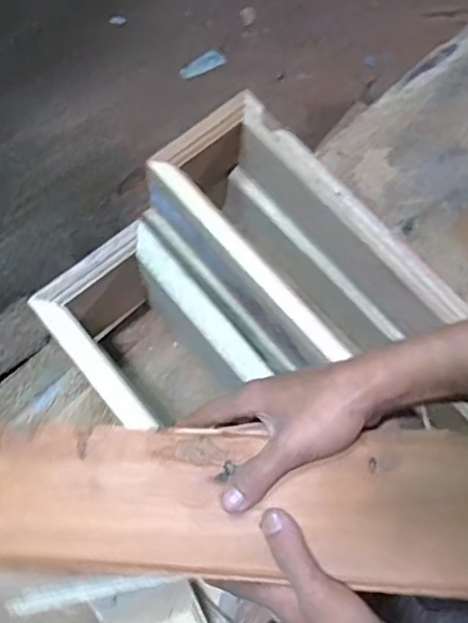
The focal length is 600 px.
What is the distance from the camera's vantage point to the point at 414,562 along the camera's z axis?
16.14 inches

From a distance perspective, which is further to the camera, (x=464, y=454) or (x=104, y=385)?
(x=104, y=385)

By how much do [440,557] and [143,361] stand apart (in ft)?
1.65

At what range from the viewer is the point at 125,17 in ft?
6.90

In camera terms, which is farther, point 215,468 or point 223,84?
point 223,84

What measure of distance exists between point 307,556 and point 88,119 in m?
1.81

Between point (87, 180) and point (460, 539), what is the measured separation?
5.474ft

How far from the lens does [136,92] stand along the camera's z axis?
2088 mm

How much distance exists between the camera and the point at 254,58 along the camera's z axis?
2.16 m

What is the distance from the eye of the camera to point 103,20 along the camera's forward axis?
208.6 centimetres

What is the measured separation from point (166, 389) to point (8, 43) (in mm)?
1675

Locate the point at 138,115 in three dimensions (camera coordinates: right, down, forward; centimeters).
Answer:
(-31.2, -61.6, 193.9)

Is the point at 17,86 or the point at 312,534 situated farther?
the point at 17,86

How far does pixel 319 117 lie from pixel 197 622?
6.066 feet

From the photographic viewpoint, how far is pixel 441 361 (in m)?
0.41

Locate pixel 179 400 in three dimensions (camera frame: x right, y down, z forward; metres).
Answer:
(-0.075, 0.120, 0.797)

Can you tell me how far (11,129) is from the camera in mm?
1888

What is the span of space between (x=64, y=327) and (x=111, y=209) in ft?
4.11

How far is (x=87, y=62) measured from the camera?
2055 millimetres

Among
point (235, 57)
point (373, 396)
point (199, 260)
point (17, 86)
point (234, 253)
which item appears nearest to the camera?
point (373, 396)

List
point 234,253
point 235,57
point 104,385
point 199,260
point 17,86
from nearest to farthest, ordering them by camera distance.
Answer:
point 104,385 < point 234,253 < point 199,260 < point 17,86 < point 235,57

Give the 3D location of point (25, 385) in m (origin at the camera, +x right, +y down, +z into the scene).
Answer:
(-0.357, 0.128, 0.990)

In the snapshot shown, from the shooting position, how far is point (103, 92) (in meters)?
2.03
